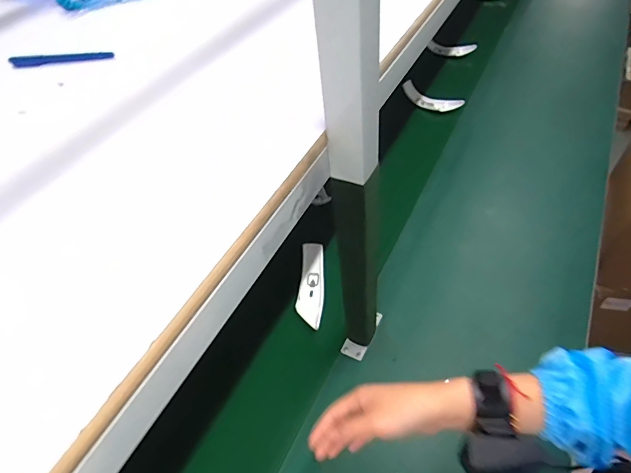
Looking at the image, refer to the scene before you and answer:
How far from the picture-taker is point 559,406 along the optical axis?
36.6cm

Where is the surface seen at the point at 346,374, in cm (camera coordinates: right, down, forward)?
(5.8, 25.0, 74.4)

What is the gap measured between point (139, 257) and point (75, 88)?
259 mm

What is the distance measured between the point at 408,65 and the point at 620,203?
89.1 centimetres

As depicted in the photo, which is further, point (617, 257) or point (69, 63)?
point (617, 257)

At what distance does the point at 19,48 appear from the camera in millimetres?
599

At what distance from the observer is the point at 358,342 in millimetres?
749

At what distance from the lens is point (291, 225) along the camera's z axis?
1.333ft

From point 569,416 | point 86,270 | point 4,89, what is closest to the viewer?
point 569,416

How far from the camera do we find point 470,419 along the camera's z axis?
1.263ft

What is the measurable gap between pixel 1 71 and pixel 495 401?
0.719 meters

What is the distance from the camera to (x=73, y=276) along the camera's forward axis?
408mm

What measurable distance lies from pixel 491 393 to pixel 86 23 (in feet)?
2.453

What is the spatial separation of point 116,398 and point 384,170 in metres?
1.090

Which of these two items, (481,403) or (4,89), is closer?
(481,403)

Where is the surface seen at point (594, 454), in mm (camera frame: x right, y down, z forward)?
(254, 198, 360)

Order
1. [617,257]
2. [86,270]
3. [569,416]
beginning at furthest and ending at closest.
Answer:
[617,257] > [86,270] > [569,416]

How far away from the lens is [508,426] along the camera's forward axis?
38.0 cm

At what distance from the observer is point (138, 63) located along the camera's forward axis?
0.549 m

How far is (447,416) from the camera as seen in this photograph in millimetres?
386

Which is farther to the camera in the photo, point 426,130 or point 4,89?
point 426,130

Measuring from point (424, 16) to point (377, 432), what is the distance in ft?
1.712

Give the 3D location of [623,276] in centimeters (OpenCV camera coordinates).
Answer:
(93.6, 12.0, 119.7)
